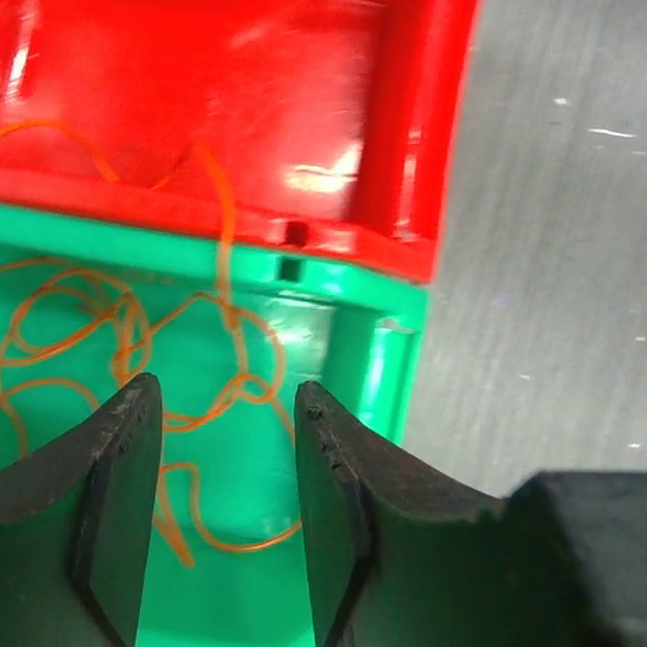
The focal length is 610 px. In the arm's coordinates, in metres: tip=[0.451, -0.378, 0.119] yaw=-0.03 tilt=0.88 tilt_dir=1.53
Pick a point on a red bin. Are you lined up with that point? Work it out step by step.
Red bin: pixel (289, 70)
Where the gripper would land if lowered vertically: (226, 361)
Gap right in the image ≈ 0.026 m
Gap up in the image ≈ 0.115 m
Image right, in the arm's axes = (cos(yaw), sin(yaw)) = (cos(-0.03), sin(-0.03)) = (1.000, -0.030)
Image up, in the arm's axes = (-sin(yaw), cos(yaw)) = (0.030, 1.000)
Move = gap right × image right + gap up × image up = 0.026 × (1.000, -0.030) + 0.115 × (0.030, 1.000) = (0.029, 0.114) m
New position = tip + move = (0.451, -0.378) + (0.029, 0.114) = (0.480, -0.264) m
Distance to move = √(0.029² + 0.114²) = 0.118 m
Lined up (within 0.02 m)? 0.118 ≥ 0.02, so no
